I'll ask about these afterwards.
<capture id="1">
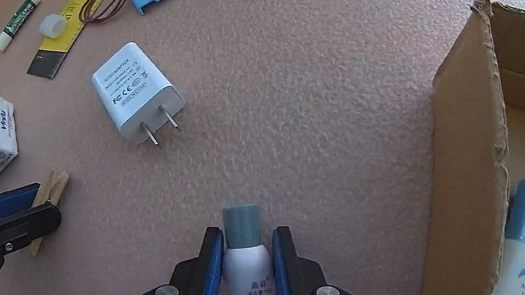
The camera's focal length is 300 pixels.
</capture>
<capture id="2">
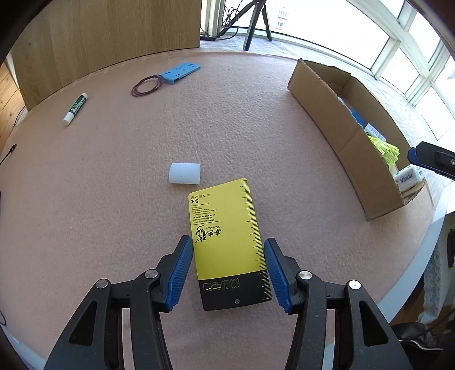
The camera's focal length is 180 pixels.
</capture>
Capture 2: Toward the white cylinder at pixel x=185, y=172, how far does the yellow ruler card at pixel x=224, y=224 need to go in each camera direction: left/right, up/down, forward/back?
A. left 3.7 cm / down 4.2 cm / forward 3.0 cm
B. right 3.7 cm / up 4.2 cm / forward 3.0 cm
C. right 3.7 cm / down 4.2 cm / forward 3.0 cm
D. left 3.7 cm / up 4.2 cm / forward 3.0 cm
D.
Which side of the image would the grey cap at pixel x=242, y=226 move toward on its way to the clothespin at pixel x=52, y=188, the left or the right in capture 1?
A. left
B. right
A.
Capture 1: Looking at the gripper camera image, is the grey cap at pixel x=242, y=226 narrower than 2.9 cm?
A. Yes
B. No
A.
